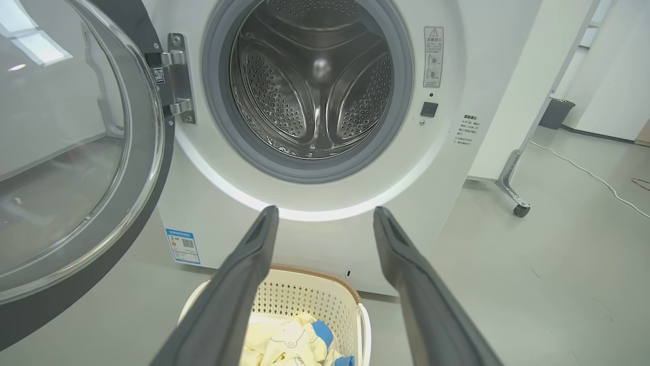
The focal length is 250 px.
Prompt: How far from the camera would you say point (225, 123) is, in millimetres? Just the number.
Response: 419

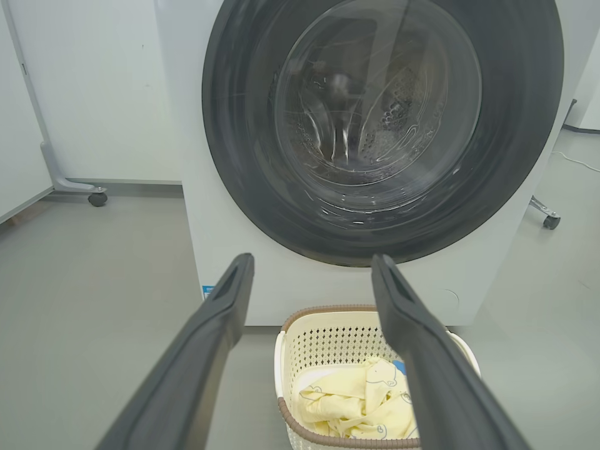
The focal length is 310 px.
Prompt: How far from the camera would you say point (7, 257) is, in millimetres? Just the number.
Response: 857

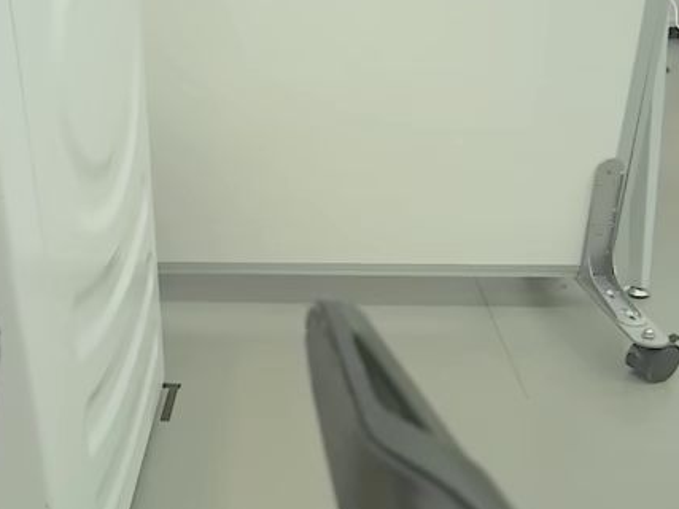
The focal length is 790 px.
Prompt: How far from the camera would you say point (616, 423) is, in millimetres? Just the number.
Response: 981

